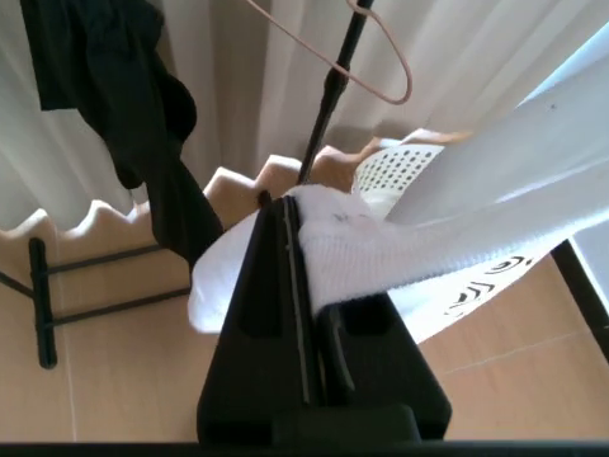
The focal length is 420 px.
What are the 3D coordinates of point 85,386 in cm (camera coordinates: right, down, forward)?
(-63.3, 45.8, 114.3)

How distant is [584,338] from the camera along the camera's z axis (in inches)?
59.60

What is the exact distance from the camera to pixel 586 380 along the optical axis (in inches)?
57.09

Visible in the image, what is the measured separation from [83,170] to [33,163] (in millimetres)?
144

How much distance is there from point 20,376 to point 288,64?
1.15 m

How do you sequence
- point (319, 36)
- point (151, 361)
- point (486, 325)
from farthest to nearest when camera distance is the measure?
1. point (486, 325)
2. point (151, 361)
3. point (319, 36)

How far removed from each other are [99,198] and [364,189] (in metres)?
0.90

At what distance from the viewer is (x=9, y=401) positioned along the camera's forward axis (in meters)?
1.09

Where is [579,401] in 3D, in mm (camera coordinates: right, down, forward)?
(882, 560, 1412)

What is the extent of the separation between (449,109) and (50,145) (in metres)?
1.25

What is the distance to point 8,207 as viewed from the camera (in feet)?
3.83

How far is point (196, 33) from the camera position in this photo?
837mm

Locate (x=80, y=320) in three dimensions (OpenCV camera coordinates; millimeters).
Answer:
(-685, 282, 1210)

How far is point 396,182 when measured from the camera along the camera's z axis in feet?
4.80

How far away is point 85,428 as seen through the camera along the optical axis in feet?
3.62

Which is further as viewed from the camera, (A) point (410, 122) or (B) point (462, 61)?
(A) point (410, 122)

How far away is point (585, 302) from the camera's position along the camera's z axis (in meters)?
1.52

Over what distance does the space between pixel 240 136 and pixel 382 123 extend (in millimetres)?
507

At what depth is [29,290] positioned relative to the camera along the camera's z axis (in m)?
1.12

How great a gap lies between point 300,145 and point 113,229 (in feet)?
2.30

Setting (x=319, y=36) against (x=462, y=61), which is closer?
(x=319, y=36)

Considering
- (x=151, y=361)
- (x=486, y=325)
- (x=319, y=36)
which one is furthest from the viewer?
(x=486, y=325)
